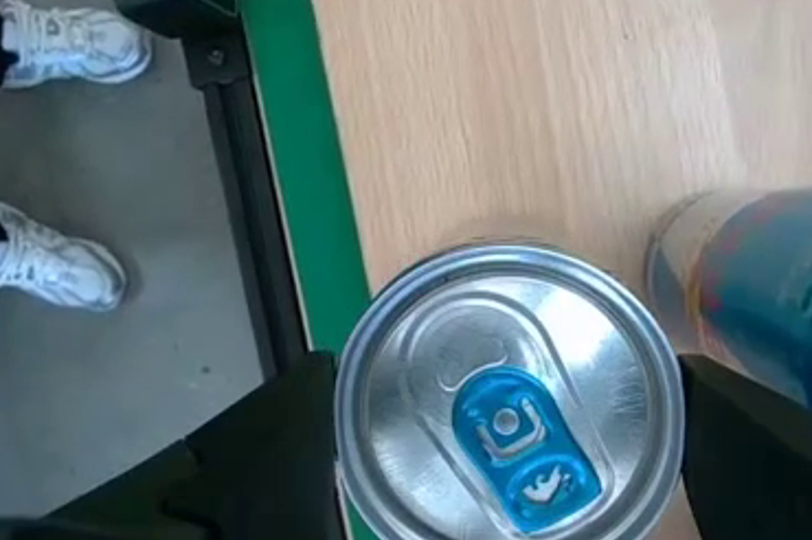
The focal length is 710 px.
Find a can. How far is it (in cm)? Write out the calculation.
Position in the image: (512, 424)
Edges: (336, 418), (681, 418)
Apparent size = 681 − 336 = 345 px
Real size ≈ 4.4 cm
Distance = focal length × real size / apparent size = 710 × 4.4 / 345 = 9.1 cm
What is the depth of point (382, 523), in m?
0.087
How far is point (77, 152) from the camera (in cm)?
112.7
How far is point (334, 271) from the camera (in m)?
0.272
